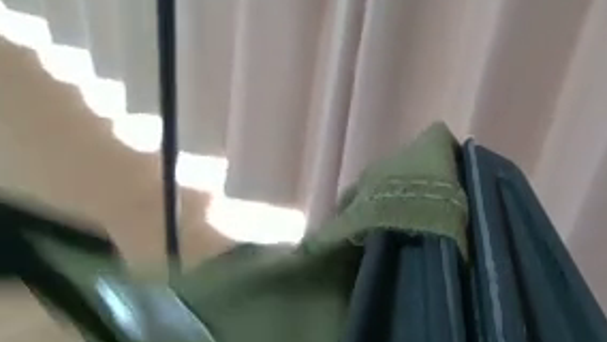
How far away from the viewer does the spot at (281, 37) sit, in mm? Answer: 1028mm.
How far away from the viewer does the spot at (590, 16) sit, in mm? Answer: 715mm.
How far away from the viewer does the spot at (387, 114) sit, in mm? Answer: 956mm.
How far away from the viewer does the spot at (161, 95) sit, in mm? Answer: 1272mm.
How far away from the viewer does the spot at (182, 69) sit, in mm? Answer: 1237mm.
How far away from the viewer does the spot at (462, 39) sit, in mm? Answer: 856mm.
